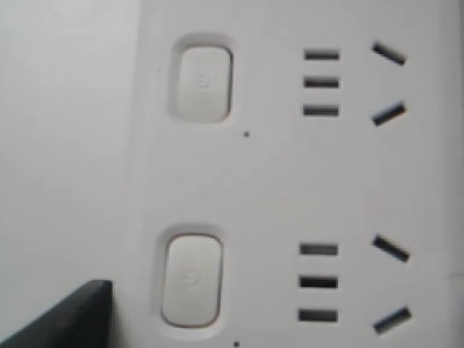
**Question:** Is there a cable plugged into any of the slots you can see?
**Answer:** No, they are all empty.

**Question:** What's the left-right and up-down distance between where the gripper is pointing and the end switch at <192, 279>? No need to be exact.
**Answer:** I'd say 18mm left and 21mm up.

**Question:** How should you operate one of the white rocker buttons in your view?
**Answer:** Press gently on one end of it with a closed fingertip, keeping clear of the slots.

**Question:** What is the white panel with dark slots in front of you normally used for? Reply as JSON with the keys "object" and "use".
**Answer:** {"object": "power outlet panel", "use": "plugging in electrical devices to supply them with power"}

